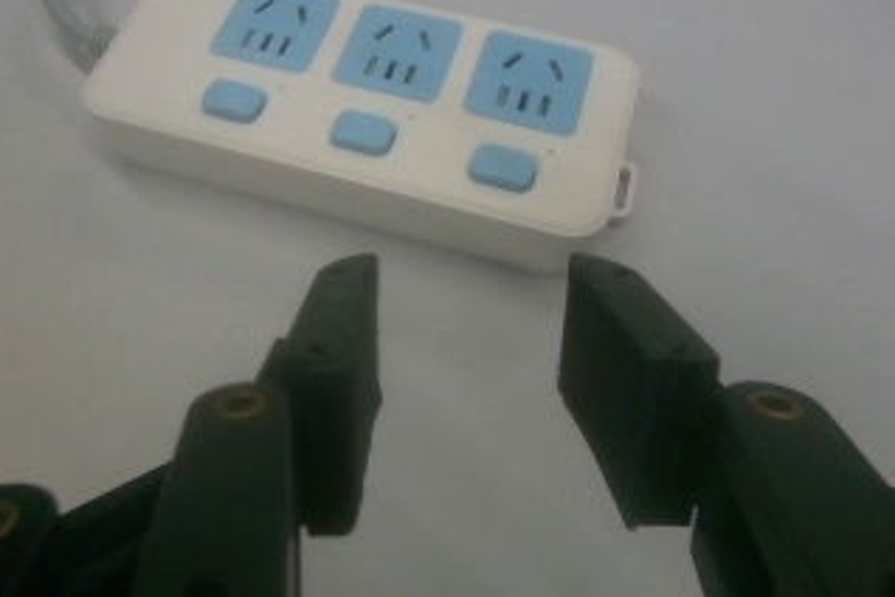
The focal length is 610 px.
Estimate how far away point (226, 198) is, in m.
0.206
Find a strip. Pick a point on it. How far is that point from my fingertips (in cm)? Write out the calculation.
Where the fingertips would meet: pixel (466, 297), depth: about 11.2 cm
Strip: pixel (367, 108), depth: about 18.4 cm
Forward = object depth - fingertip depth = 18.4 - 11.2 = 7.2 cm
Right of the fingertips: about -2.4 cm
Down from the fingertips: about -5.3 cm
Total distance = sqrt(forward^2 + right^2 + down^2) = sqrt(7.2^2 + (-2.4)^2 + (-5.3)^2) = 9.3 cm
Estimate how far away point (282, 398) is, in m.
0.071
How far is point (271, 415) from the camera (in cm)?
6.8
